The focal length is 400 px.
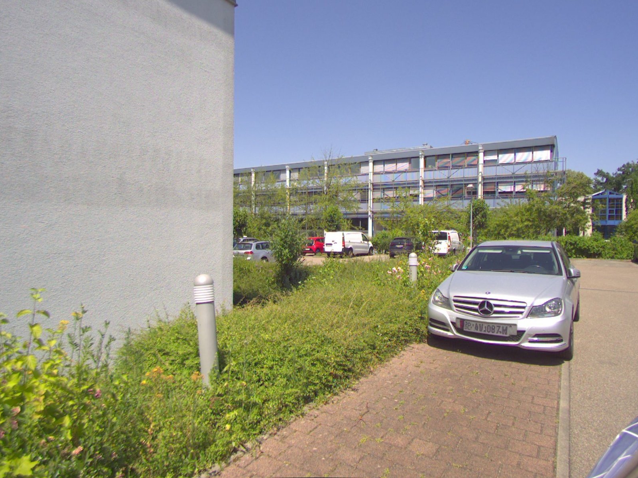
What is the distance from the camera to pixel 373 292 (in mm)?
6997

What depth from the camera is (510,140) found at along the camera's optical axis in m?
37.5

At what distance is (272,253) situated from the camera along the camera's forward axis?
49.9 ft

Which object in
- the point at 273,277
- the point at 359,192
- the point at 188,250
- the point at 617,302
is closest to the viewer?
the point at 188,250

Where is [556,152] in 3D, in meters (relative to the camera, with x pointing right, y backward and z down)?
(22.05, -36.77, -7.72)

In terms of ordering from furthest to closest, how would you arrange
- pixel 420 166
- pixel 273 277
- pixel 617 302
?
pixel 420 166 → pixel 273 277 → pixel 617 302

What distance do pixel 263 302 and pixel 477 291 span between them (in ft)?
33.6

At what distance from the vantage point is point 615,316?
7422 millimetres

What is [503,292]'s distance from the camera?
16.0 feet

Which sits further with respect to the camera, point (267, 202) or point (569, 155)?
point (267, 202)

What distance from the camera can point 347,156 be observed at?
46866 millimetres

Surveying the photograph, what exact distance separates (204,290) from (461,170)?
37.2 metres

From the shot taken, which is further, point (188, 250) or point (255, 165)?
point (255, 165)

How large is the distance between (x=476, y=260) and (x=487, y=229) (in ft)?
81.2

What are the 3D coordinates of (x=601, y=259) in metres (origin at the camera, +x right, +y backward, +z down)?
(16.77, -23.52, 1.14)

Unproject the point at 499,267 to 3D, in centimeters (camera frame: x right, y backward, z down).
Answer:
(270, -596, 41)

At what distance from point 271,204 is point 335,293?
47941 mm

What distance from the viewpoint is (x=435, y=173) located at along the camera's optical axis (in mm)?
41554

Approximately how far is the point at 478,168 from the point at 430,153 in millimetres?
5211

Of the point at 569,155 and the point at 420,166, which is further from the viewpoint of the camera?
the point at 420,166

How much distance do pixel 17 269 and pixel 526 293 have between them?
266 inches

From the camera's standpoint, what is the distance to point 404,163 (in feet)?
143

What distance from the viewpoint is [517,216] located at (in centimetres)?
2764
